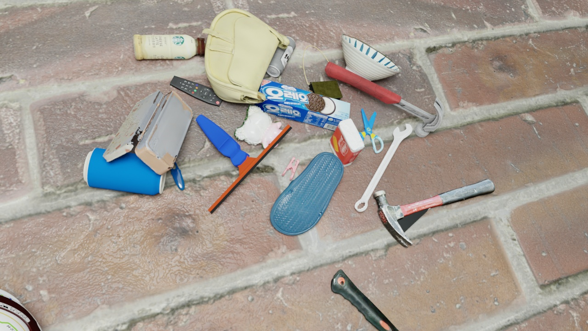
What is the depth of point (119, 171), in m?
0.809
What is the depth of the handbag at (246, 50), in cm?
97.7
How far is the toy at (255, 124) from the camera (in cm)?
97.2
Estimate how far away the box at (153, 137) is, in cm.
86.7
